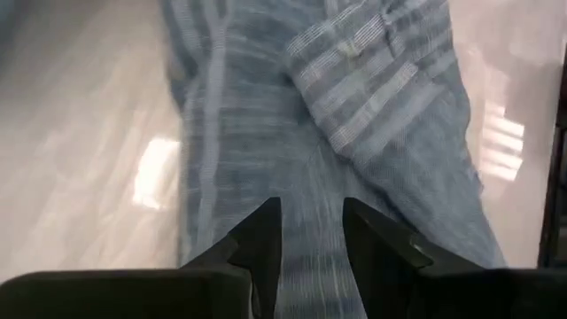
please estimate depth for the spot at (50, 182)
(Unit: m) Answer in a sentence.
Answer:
From where the picture was taken, the spot at (50, 182) is about 0.169 m away.
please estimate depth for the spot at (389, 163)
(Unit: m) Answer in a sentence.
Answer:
From where the picture was taken, the spot at (389, 163) is about 0.183 m away.
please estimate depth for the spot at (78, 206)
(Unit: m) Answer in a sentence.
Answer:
From where the picture was taken, the spot at (78, 206) is about 0.171 m away.
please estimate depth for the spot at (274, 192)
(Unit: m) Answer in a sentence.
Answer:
From where the picture was taken, the spot at (274, 192) is about 0.175 m away.
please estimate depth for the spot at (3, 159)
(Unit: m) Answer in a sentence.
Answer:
From where the picture was taken, the spot at (3, 159) is about 0.166 m away.
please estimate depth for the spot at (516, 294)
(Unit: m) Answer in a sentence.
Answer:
From where the picture was taken, the spot at (516, 294) is about 0.035 m away.
